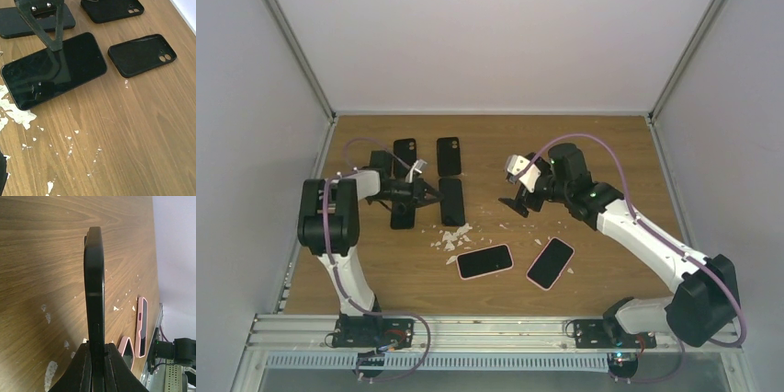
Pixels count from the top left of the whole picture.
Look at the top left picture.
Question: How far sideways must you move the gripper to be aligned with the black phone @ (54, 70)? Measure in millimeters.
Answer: Left 70mm.

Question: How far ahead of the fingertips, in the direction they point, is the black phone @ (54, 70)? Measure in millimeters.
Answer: Roughly 211mm.

